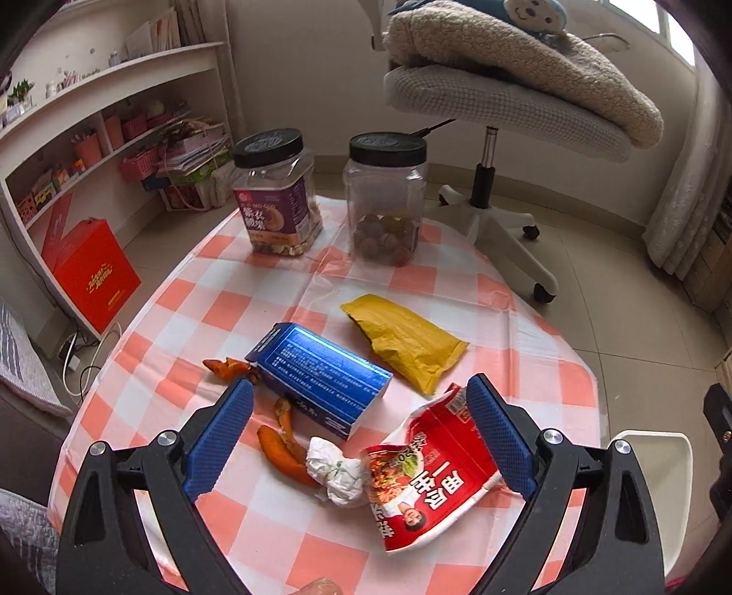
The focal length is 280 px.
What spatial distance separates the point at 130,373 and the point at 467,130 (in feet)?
4.134

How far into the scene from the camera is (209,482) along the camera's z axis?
2.53 inches

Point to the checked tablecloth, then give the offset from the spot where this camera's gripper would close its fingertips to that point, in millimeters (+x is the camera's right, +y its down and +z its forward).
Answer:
(293, 293), offset (-85, -47, 219)

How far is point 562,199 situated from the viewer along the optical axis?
0.957 metres

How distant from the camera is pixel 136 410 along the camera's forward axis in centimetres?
23.9

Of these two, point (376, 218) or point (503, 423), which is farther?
point (376, 218)

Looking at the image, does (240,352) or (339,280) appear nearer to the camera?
(240,352)

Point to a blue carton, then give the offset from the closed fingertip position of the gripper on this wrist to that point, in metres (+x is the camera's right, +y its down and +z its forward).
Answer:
(320,375), offset (-0.034, 0.026, 0.103)

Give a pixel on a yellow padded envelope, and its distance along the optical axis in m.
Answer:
[406,343], 0.274 m

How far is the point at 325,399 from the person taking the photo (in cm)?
21.8

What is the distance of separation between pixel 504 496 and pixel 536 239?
929 mm

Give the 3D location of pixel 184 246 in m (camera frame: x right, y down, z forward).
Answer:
(-0.677, -0.220, 0.919)

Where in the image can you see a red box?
[92,270]

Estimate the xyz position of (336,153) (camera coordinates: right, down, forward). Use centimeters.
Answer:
(-10.7, -67.2, 113.8)

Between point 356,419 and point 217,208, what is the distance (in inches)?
47.35

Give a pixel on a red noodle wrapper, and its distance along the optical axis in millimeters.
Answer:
(430, 476), 171 millimeters

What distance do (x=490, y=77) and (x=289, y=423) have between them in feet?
1.638

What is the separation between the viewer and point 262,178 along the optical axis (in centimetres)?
30.3

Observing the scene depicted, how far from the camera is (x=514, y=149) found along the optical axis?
90.4 centimetres

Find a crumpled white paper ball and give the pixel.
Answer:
(336,476)

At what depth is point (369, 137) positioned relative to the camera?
30.9cm

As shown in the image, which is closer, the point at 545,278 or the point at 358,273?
the point at 358,273

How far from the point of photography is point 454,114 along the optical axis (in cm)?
30.6
